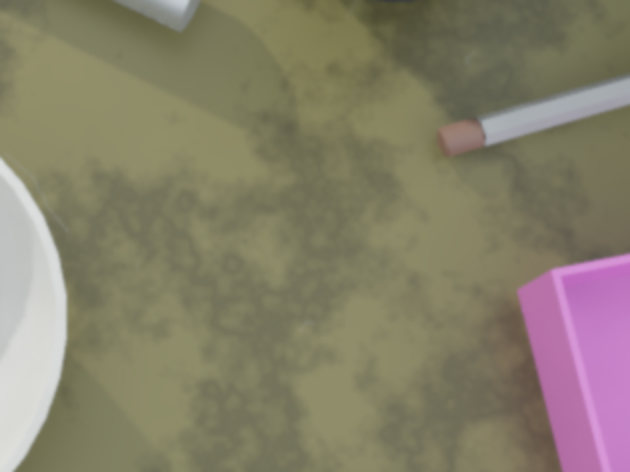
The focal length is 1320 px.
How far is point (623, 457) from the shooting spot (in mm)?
454

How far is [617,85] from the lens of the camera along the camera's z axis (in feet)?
1.554

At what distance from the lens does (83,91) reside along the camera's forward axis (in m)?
0.460

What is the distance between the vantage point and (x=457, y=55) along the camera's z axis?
479 millimetres
